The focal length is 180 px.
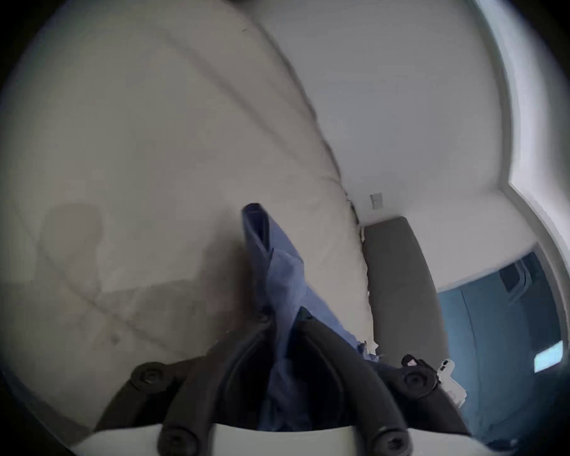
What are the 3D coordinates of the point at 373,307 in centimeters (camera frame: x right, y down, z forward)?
(62.6, 56.4, 108.2)

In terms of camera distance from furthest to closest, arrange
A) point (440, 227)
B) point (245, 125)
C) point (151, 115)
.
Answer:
point (440, 227) > point (245, 125) > point (151, 115)

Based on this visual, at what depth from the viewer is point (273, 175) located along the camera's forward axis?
255 mm

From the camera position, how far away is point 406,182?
1.321m

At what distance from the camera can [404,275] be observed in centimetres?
111.4

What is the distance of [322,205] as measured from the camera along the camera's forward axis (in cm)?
49.2

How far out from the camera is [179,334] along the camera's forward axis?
0.084 m

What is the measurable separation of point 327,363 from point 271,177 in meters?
0.234

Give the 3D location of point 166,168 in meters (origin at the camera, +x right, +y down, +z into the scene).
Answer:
(-0.082, -0.042, 0.103)

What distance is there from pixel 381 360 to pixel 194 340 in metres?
1.202

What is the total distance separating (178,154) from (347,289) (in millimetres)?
553

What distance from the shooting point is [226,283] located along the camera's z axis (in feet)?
0.434

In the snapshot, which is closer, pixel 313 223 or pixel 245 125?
pixel 245 125

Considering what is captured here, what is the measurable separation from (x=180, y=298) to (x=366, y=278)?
4.297 feet

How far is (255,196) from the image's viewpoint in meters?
0.201

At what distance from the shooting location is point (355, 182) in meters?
1.446

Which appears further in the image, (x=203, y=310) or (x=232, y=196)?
(x=232, y=196)

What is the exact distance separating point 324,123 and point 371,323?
142.3 centimetres

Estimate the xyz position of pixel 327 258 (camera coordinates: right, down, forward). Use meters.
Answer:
(0.098, 0.072, 0.406)

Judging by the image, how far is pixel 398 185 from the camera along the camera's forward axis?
1.363 meters

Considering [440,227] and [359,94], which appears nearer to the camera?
[359,94]

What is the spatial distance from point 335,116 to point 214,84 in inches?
48.91

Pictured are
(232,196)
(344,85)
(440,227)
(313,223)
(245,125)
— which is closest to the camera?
(232,196)
